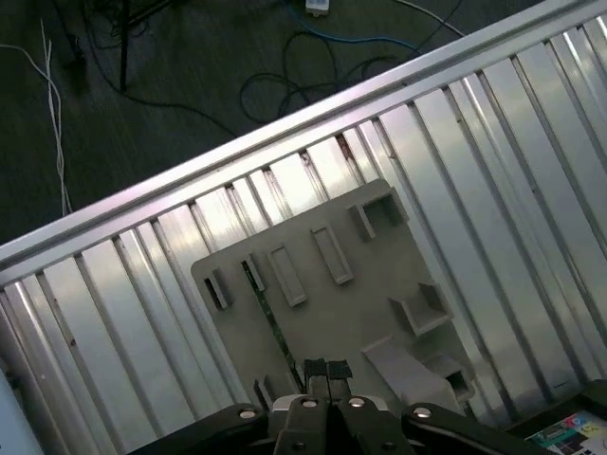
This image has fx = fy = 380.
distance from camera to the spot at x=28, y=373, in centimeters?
Approximately 35.1 centimeters
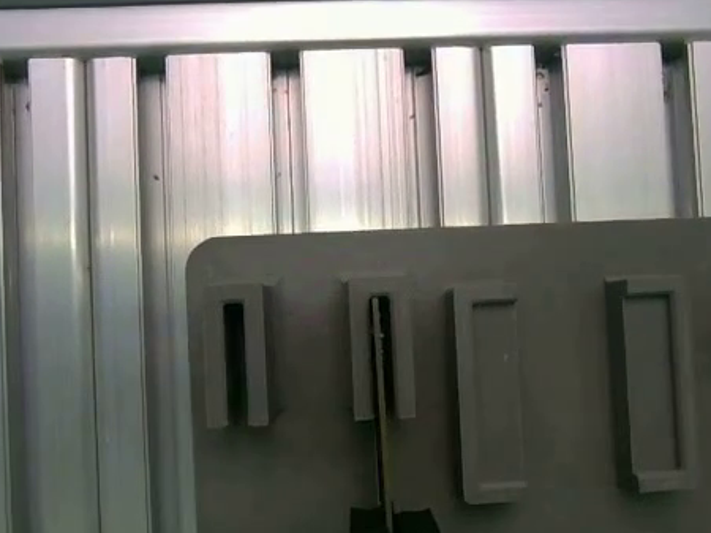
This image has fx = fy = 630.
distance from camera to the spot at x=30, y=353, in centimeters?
Approximately 18.1 centimeters
